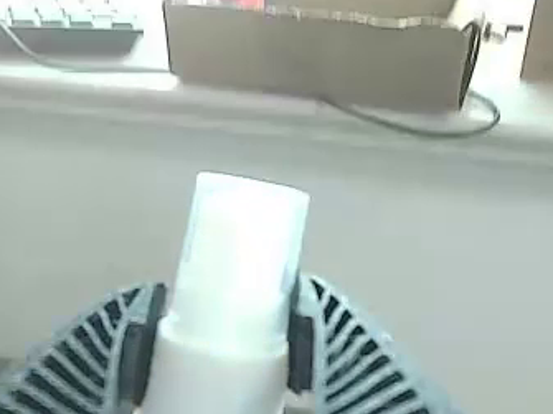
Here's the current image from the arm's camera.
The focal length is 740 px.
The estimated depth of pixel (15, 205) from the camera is 0.571 m.
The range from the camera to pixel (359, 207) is 0.509 m.
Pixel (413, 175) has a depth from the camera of 0.490 m.
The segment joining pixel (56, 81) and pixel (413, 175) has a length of 0.241 m.
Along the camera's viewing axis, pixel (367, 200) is 0.506 m out.
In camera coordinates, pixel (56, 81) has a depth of 0.477 m.
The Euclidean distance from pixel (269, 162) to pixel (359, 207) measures 0.068 m.
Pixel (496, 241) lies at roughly 0.500 m from the camera.
